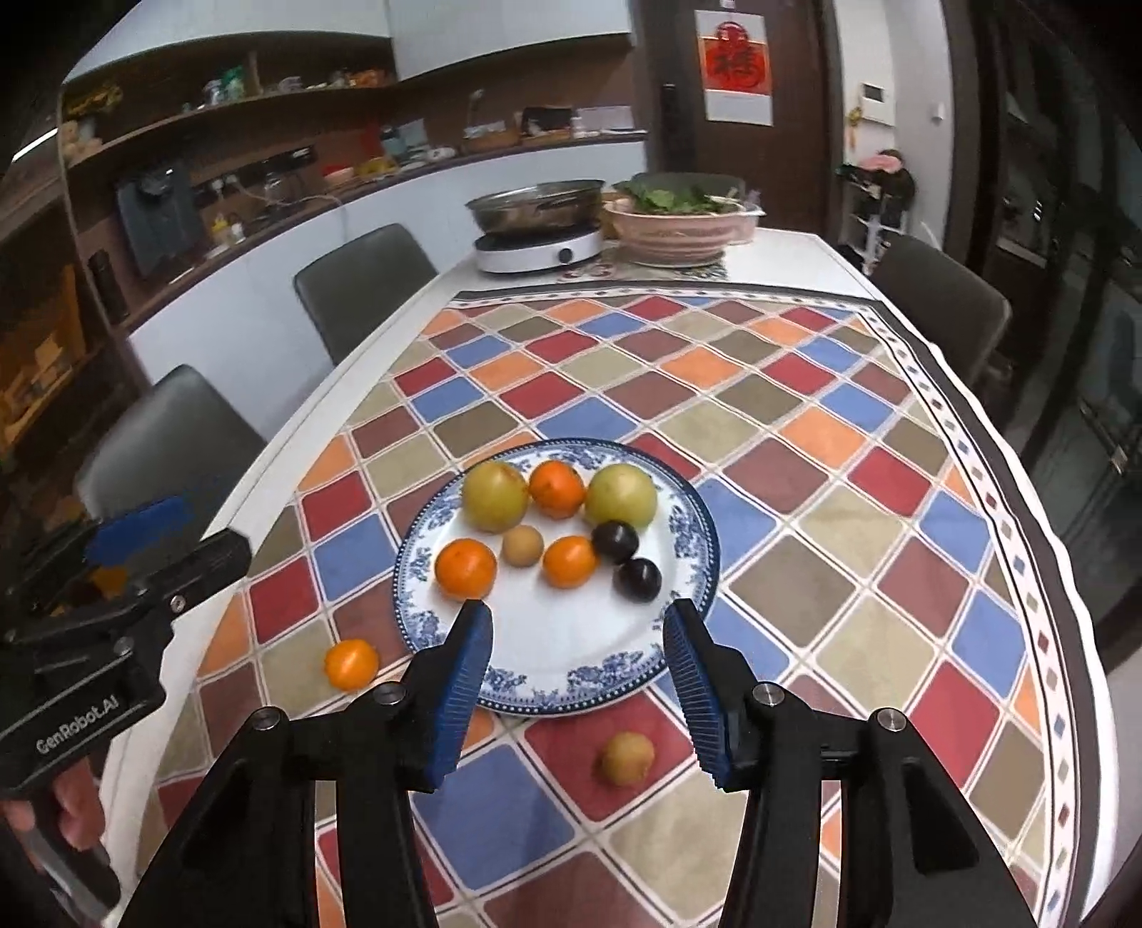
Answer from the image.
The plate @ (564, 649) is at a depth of 24 centimeters.
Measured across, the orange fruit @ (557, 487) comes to 3 centimeters.
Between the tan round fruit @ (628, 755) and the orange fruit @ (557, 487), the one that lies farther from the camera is the orange fruit.
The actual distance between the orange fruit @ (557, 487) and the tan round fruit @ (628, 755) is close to 17 centimeters.
